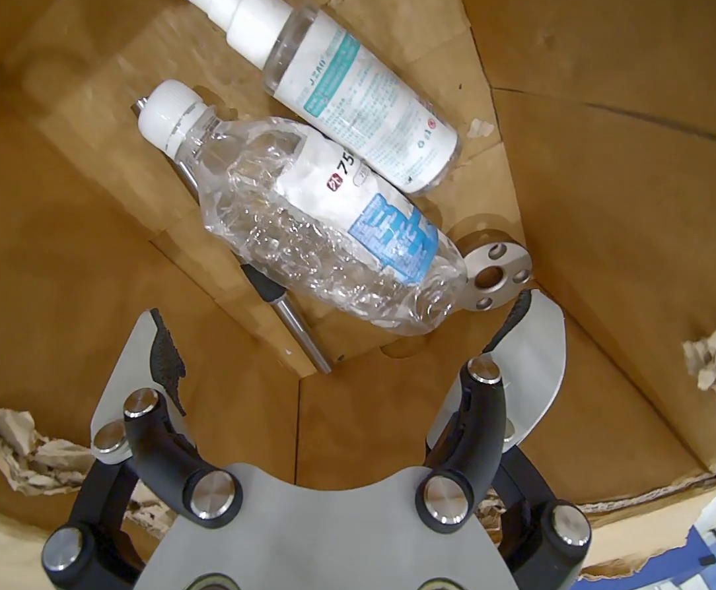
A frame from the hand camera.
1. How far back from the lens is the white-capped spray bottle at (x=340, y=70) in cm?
Depth: 13 cm.
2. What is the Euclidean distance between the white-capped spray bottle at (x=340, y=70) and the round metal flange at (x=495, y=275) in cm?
~16 cm
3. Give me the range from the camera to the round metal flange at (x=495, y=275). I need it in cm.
22 cm or so.
